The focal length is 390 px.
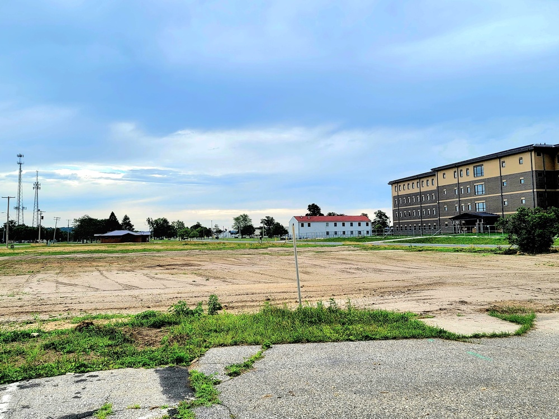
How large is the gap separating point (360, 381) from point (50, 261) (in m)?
36.5

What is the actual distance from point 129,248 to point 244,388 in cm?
6012

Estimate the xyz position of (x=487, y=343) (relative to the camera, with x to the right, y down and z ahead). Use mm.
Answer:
(3701, 2390, 7000)

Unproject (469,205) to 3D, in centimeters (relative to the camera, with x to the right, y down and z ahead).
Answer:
(3622, -80, 7494)

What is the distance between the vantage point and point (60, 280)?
67.3ft

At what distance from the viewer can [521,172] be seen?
6356cm

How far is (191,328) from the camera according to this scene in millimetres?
8273

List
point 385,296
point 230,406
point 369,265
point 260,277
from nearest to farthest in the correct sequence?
point 230,406, point 385,296, point 260,277, point 369,265

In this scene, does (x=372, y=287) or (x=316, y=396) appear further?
(x=372, y=287)

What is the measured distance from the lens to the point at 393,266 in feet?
84.9

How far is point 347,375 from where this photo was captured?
17.8 ft

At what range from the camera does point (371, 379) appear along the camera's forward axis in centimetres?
531

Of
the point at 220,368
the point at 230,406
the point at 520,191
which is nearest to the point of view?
the point at 230,406

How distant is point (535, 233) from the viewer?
31.6 metres

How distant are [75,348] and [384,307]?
800 centimetres

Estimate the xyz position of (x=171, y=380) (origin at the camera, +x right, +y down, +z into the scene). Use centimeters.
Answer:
(-149, 237, 546)

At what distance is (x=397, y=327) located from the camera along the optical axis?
8133 millimetres

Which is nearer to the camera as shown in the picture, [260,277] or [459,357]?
[459,357]

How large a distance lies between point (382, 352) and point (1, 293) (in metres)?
16.0

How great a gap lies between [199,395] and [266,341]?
255cm

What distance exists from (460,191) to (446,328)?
251 feet

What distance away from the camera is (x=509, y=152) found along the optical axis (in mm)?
65188

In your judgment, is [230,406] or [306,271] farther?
[306,271]
